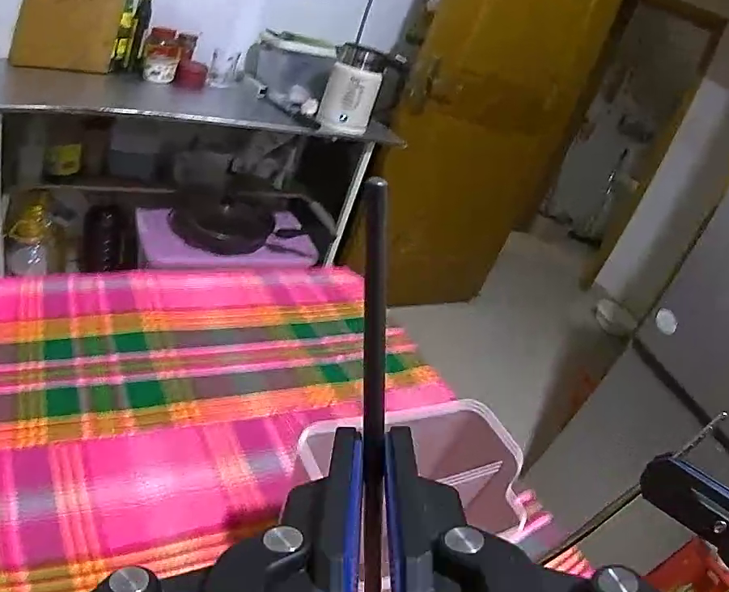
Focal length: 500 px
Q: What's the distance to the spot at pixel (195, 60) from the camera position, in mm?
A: Looks like 1393 mm.
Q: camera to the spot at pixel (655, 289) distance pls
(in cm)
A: It's roughly 266.6 cm from the lens.
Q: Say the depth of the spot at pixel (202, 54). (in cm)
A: 140.4 cm from the camera.
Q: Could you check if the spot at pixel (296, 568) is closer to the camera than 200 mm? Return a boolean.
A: True
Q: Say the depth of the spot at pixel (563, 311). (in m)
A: Close to 2.644 m.
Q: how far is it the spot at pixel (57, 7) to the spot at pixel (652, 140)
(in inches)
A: Straight line: 158.8 in.
